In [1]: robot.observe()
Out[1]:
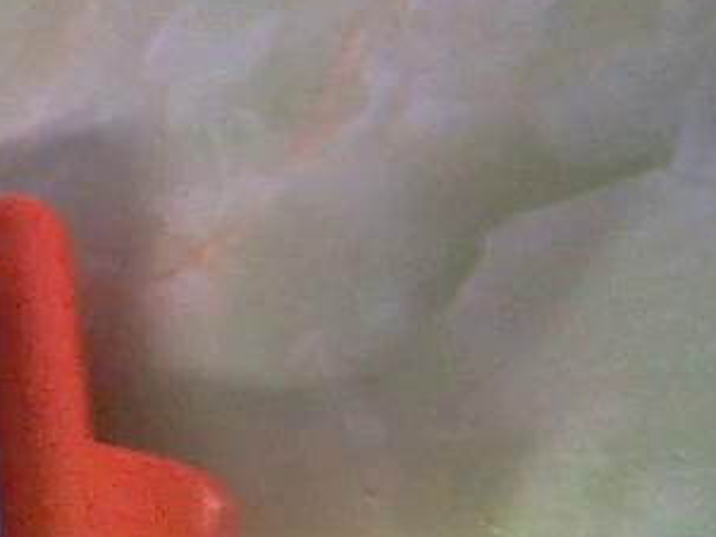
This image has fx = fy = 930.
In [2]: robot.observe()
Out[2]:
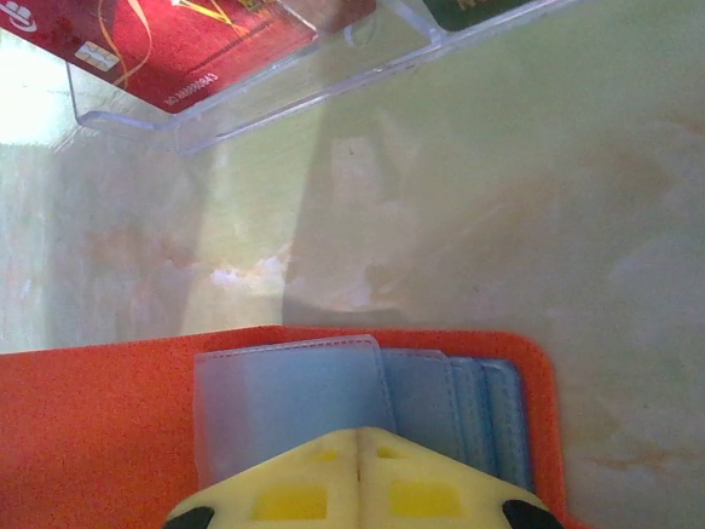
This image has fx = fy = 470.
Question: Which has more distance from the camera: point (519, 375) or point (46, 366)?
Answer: point (46, 366)

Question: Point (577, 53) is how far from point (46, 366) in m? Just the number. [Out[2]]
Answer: 0.130

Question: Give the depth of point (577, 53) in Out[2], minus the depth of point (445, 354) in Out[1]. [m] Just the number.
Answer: -0.031

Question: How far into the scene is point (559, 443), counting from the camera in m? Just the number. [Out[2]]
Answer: 0.076

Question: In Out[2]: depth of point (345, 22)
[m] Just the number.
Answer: 0.097

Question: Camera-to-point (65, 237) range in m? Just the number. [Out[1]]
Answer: 0.123

